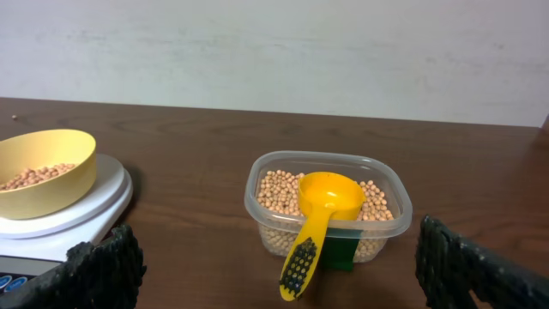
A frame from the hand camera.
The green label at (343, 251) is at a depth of 263 mm.
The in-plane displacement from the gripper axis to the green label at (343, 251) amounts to 67 mm to the right and 123 mm down.
